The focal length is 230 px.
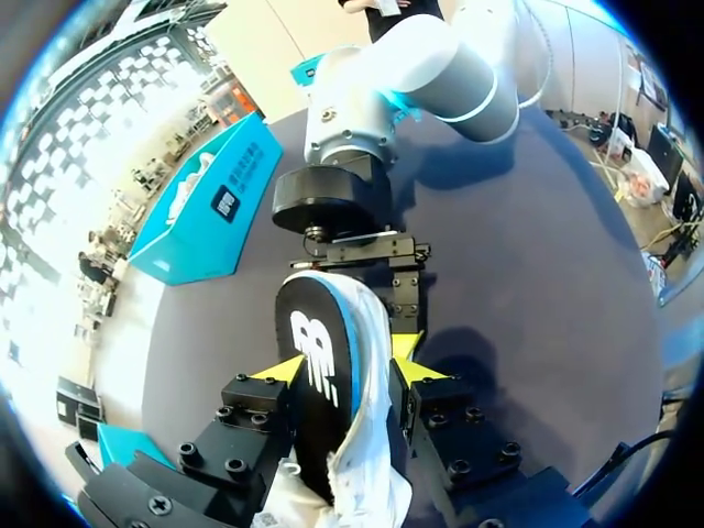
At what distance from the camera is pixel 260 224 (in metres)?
0.40

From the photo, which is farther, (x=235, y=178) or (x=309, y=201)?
(x=235, y=178)

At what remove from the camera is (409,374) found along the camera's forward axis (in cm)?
9.4

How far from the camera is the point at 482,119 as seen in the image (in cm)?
17.6

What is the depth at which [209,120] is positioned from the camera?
498.9 centimetres

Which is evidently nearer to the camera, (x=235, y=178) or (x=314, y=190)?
(x=314, y=190)

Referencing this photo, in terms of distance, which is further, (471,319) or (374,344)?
(471,319)

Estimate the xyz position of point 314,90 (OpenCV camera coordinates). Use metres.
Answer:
(-0.042, -0.207, 0.210)

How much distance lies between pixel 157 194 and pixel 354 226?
743.8cm

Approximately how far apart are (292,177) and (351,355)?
0.11 meters

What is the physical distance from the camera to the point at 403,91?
0.17m

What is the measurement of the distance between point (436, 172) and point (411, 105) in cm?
12.3

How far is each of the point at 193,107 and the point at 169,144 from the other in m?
1.35

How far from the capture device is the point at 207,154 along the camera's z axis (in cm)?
47.8

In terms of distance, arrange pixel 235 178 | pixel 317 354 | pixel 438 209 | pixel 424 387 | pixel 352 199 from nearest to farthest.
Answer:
pixel 424 387 < pixel 317 354 < pixel 352 199 < pixel 438 209 < pixel 235 178

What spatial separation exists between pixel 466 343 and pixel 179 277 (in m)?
0.53

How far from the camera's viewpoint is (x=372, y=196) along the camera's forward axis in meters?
0.16

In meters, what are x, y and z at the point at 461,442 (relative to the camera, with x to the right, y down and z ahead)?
(0.034, 0.053, 0.050)

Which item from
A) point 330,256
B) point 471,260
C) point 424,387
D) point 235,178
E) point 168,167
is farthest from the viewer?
point 168,167

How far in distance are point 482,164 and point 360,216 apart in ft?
0.84

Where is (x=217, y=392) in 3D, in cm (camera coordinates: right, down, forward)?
(-19.6, 18.1, 26.7)

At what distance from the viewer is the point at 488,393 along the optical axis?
0.523ft

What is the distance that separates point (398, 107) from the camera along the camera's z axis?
218mm
